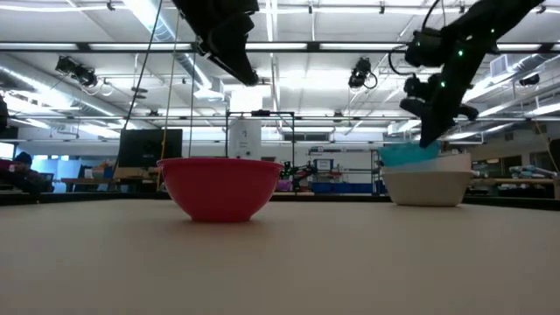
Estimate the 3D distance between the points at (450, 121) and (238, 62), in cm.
43.1
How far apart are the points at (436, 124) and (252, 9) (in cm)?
40.4
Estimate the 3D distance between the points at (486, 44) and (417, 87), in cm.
12.8
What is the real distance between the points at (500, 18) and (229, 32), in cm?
44.6
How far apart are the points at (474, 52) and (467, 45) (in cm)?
1.7
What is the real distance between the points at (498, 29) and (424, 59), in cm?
11.9
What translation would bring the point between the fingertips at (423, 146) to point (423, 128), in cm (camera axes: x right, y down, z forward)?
-1.0, -3.7, -2.0
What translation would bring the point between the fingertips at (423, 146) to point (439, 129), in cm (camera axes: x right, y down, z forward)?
0.9, -3.3, -4.8
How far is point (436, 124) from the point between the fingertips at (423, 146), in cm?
6.7
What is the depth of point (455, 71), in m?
0.520
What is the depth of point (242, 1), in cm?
43.2
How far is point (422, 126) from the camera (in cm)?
59.3
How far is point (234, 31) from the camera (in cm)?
37.5
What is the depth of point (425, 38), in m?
0.559
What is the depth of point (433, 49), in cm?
54.4
